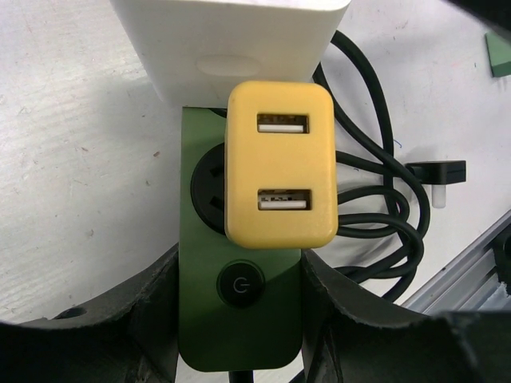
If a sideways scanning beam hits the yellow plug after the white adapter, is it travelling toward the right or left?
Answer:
right
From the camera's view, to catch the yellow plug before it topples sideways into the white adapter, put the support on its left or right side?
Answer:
left
